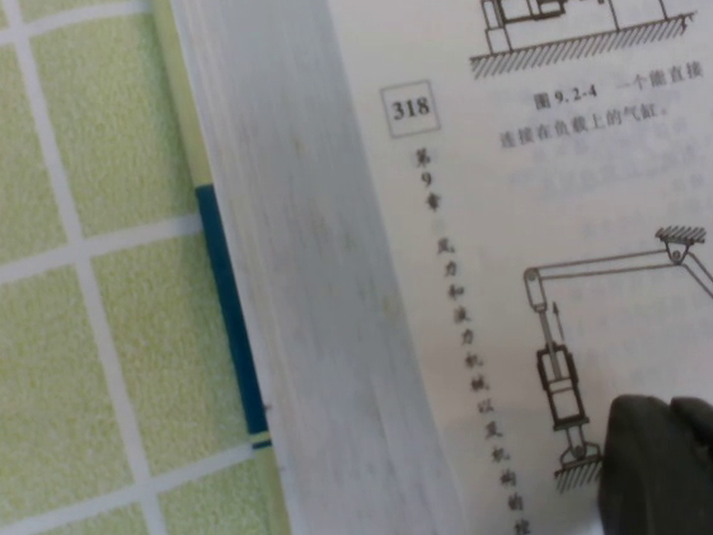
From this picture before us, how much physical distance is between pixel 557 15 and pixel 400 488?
9.7 centimetres

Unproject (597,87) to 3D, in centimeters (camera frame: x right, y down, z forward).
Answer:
(4.8, -3.6, 15.2)

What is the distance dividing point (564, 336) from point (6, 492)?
0.106 metres

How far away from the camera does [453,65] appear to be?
15.0 centimetres

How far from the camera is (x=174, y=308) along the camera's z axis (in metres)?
0.150

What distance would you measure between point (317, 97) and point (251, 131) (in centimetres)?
1.5

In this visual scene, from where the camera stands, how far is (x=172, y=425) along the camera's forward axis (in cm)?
14.7

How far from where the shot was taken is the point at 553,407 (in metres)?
0.139

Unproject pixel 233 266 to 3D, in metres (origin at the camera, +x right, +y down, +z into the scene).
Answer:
(-0.024, 0.000, 0.151)

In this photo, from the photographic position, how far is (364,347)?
0.469 ft

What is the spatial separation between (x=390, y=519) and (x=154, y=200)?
0.077 meters

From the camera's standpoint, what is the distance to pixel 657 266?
0.480ft

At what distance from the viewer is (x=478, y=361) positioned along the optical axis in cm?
13.9

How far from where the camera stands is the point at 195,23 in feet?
0.514

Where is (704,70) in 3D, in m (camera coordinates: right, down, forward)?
(0.070, -0.040, 0.155)

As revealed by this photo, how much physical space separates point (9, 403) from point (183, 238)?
0.044 metres

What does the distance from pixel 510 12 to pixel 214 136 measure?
0.064m

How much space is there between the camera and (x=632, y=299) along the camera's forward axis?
0.145 meters
